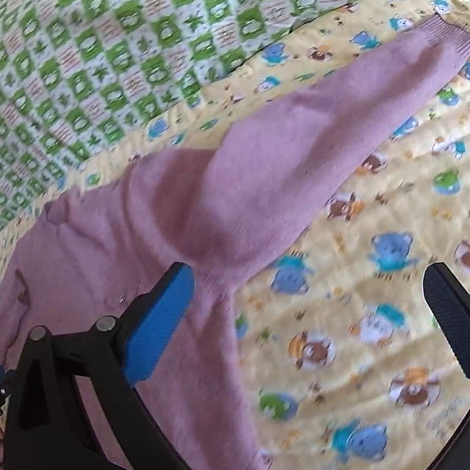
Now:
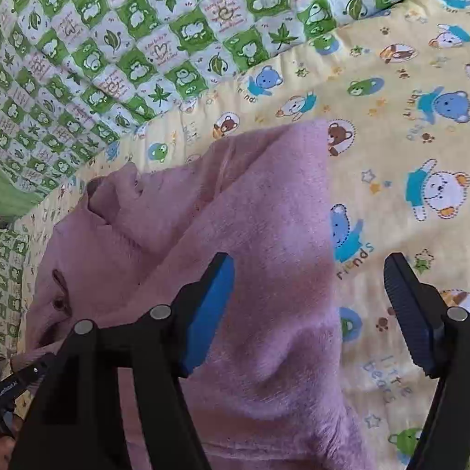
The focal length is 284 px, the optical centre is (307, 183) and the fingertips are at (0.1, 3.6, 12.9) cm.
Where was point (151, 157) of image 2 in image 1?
[89, 183]
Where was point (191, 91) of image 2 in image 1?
[114, 137]
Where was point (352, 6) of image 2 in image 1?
[210, 73]
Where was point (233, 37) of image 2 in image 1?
[139, 100]
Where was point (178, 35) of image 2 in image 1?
[105, 99]
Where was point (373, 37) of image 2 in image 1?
[219, 92]
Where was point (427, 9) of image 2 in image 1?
[254, 68]
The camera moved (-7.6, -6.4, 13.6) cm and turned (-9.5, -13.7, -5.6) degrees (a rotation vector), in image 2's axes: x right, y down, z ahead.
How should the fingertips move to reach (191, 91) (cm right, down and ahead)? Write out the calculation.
In image 1: (114, 137)
Lens distortion: too large to triangulate
Depth by eye ≈ 29.6 cm
Right of the camera ≈ -13.5 cm
Down from the camera ≈ -10.7 cm
Offset = (right, down, depth) − fingertips = (-13.5, -10.7, 29.6) − (0.1, 3.6, 12.9) = (-13.6, -14.3, 16.7) cm
Between the fingers? no
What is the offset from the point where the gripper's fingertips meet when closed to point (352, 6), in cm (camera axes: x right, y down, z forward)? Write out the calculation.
In image 1: (210, 73)
Lens distortion: too large to triangulate
Depth by eye ≈ 22.7 cm
Right of the camera ≈ 4.2 cm
Down from the camera ≈ -16.7 cm
Offset = (right, down, depth) − fingertips = (4.2, -16.7, 22.7) − (0.1, 3.6, 12.9) = (4.1, -20.3, 9.8) cm
Between the fingers? no
